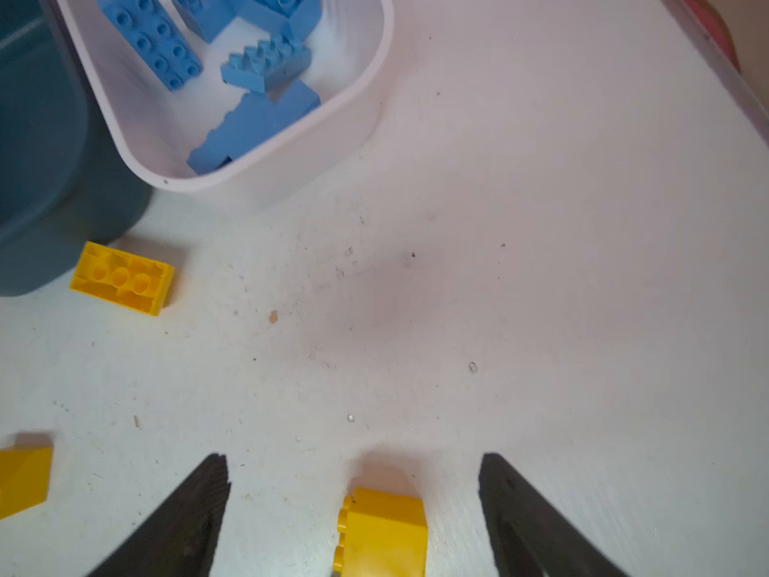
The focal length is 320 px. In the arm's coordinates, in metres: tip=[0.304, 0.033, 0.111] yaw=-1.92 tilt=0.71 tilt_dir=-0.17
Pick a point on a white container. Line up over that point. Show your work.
White container: pixel (346, 44)
Going straight down, the gripper lands at: (371, 419)
Error right in the picture ≈ -0.011 m
Error up in the picture ≈ 0.238 m
Picture right, in the arm's axes = (cos(yaw), sin(yaw)) = (cos(-1.92), sin(-1.92)) = (-0.342, -0.940)
Picture up, in the arm's axes = (-sin(yaw), cos(yaw)) = (0.940, -0.342)
Move = error right * picture right + error up * picture up = -0.011 * (-0.342, -0.940) + 0.238 * (0.940, -0.342) = (0.227, -0.071) m
Goal = tip + move = (0.304, 0.033) + (0.227, -0.071) = (0.531, -0.038) m
Distance to move = sqrt(0.227^2 + (-0.071)^2) = 0.238 m
Lined up before moving (within 0.02 m)? 0.238 >= 0.02, so no
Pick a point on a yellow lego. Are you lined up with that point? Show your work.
Yellow lego: pixel (119, 277)
Going straight down, the gripper lands at: (371, 419)
Error right in the picture ≈ -0.161 m
Error up in the picture ≈ 0.082 m
Picture right, in the arm's axes = (cos(yaw), sin(yaw)) = (cos(-1.92), sin(-1.92)) = (-0.342, -0.940)
Picture up, in the arm's axes = (-sin(yaw), cos(yaw)) = (0.940, -0.342)
Move = error right * picture right + error up * picture up = -0.161 * (-0.342, -0.940) + 0.082 * (0.940, -0.342) = (0.132, 0.123) m
Goal = tip + move = (0.304, 0.033) + (0.132, 0.123) = (0.436, 0.156) m
Distance to move = sqrt(0.132^2 + 0.123^2) = 0.180 m
Lined up (within 0.02 m)? 0.180 >= 0.02, so no
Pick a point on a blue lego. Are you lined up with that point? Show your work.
Blue lego: pixel (269, 65)
Going straight down, the gripper lands at: (371, 419)
Error right in the picture ≈ -0.058 m
Error up in the picture ≈ 0.205 m
Picture right, in the arm's axes = (cos(yaw), sin(yaw)) = (cos(-1.92), sin(-1.92)) = (-0.342, -0.940)
Picture up, in the arm's axes = (-sin(yaw), cos(yaw)) = (0.940, -0.342)
Move = error right * picture right + error up * picture up = -0.058 * (-0.342, -0.940) + 0.205 * (0.940, -0.342) = (0.213, -0.016) m
Goal = tip + move = (0.304, 0.033) + (0.213, -0.016) = (0.517, 0.017) m
Distance to move = sqrt(0.213^2 + (-0.016)^2) = 0.214 m
Lined up (within 0.02 m)? 0.214 >= 0.02, so no
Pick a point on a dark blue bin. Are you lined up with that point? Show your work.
Dark blue bin: pixel (23, 185)
Going straight down, the gripper lands at: (371, 419)
Error right in the picture ≈ -0.273 m
Error up in the picture ≈ 0.161 m
Picture right, in the arm's axes = (cos(yaw), sin(yaw)) = (cos(-1.92), sin(-1.92)) = (-0.342, -0.940)
Picture up, in the arm's axes = (-sin(yaw), cos(yaw)) = (0.940, -0.342)
Move = error right * picture right + error up * picture up = -0.273 * (-0.342, -0.940) + 0.161 * (0.940, -0.342) = (0.245, 0.202) m
Goal = tip + move = (0.304, 0.033) + (0.245, 0.202) = (0.549, 0.235) m
Distance to move = sqrt(0.245^2 + 0.202^2) = 0.318 m
Lined up (within 0.02 m)? 0.318 >= 0.02, so no
